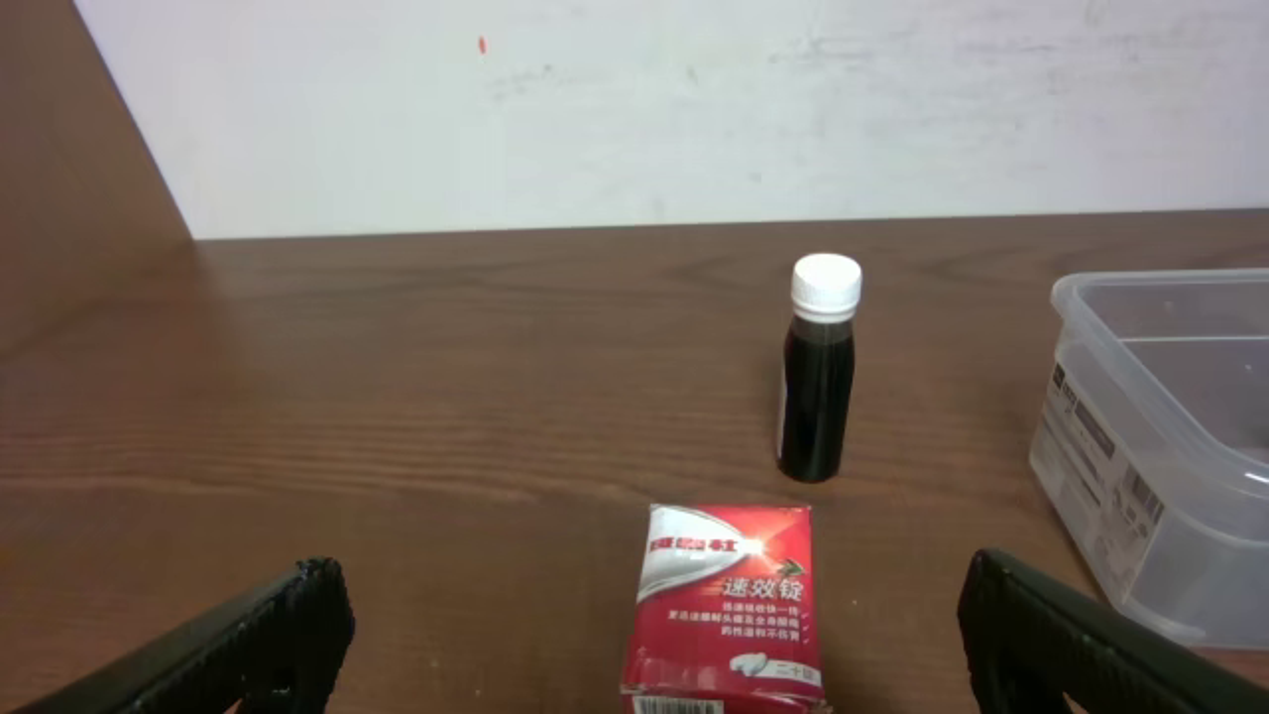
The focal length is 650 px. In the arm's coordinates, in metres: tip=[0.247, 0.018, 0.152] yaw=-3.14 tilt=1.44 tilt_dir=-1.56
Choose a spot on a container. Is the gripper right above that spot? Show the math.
Container: at (1153, 435)
Going straight down, the gripper lands: below the picture
Offset right in the picture ≈ 0.181 m
Offset up in the picture ≈ 0.117 m
Picture right, in the arm's axes = (cos(yaw), sin(yaw)) = (cos(-3.14), sin(-3.14)) = (-1.000, -0.002)
Picture up, in the arm's axes = (-sin(yaw), cos(yaw)) = (0.002, -1.000)
Move = offset right × picture right + offset up × picture up = 0.181 × (-1.000, -0.002) + 0.117 × (0.002, -1.000) = (-0.181, -0.117) m
Goal = tip + move = (0.247, 0.018) + (-0.181, -0.117) = (0.066, -0.099) m
Length of the move = √((-0.181)² + (-0.117)²) = 0.216 m
Lined up (within 0.02 m)? 0.216 ≥ 0.02, so no
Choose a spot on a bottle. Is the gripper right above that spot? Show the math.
Bottle: at (817, 344)
Going straight down, the gripper lands: below the picture
Offset right in the picture ≈ 0.076 m
Offset up in the picture ≈ 0.184 m
Picture right, in the arm's axes = (cos(yaw), sin(yaw)) = (cos(-3.14), sin(-3.14)) = (-1.000, -0.002)
Picture up, in the arm's axes = (-sin(yaw), cos(yaw)) = (0.002, -1.000)
Move = offset right × picture right + offset up × picture up = 0.076 × (-1.000, -0.002) + 0.184 × (0.002, -1.000) = (-0.076, -0.184) m
Goal = tip + move = (0.247, 0.018) + (-0.076, -0.184) = (0.171, -0.166) m
Length of the move = √((-0.076)² + (-0.184)²) = 0.199 m
Lined up (within 0.02 m)? 0.199 ≥ 0.02, so no
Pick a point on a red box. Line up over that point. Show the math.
Red box: at (724, 643)
Going straight down, the gripper lands: below the picture
Offset right in the picture ≈ 0.021 m
Offset up in the picture ≈ 0.056 m
Picture right, in the arm's axes = (cos(yaw), sin(yaw)) = (cos(-3.14), sin(-3.14)) = (-1.000, -0.002)
Picture up, in the arm's axes = (-sin(yaw), cos(yaw)) = (0.002, -1.000)
Move = offset right × picture right + offset up × picture up = 0.021 × (-1.000, -0.002) + 0.056 × (0.002, -1.000) = (-0.021, -0.056) m
Goal = tip + move = (0.247, 0.018) + (-0.021, -0.056) = (0.226, -0.038) m
Length of the move = √((-0.021)² + (-0.056)²) = 0.060 m
Already lined up (within 0.02 m)? 0.060 ≥ 0.02, so no
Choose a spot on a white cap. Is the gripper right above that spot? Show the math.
White cap: at (825, 274)
Going straight down, the gripper lands: below the picture
Offset right in the picture ≈ 0.077 m
Offset up in the picture ≈ 0.189 m
Picture right, in the arm's axes = (cos(yaw), sin(yaw)) = (cos(-3.14), sin(-3.14)) = (-1.000, -0.002)
Picture up, in the arm's axes = (-sin(yaw), cos(yaw)) = (0.002, -1.000)
Move = offset right × picture right + offset up × picture up = 0.077 × (-1.000, -0.002) + 0.189 × (0.002, -1.000) = (-0.077, -0.189) m
Goal = tip + move = (0.247, 0.018) + (-0.077, -0.189) = (0.170, -0.171) m
Length of the move = √((-0.077)² + (-0.189)²) = 0.204 m
Lined up (within 0.02 m)? 0.204 ≥ 0.02, so no
